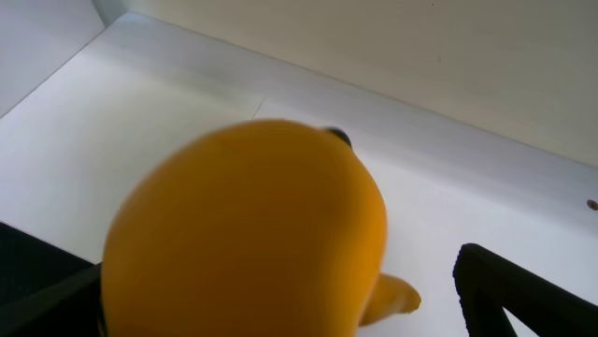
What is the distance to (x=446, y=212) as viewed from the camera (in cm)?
20.0

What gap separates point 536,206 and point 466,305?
0.542 feet

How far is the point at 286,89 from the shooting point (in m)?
0.248

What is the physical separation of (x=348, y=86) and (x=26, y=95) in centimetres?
25.2

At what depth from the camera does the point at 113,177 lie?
199mm

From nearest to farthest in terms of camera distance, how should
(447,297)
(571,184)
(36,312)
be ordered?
(36,312)
(447,297)
(571,184)

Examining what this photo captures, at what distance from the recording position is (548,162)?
22.7 cm

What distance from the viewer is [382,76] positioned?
0.774 feet

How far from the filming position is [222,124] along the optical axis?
0.227 meters

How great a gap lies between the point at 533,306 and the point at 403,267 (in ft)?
0.386

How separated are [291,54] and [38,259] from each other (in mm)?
222

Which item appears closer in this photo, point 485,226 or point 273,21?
point 485,226

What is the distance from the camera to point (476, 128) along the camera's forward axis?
24.0 cm

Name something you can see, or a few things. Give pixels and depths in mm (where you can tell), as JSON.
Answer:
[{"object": "toy", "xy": [243, 225]}, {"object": "shelf", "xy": [486, 206], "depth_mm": 204}]

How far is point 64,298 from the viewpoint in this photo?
6.8 cm

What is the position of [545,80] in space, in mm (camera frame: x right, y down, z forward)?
(160, -57, 190)

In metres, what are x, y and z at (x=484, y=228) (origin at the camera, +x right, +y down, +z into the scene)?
(0.125, 0.039, 0.195)
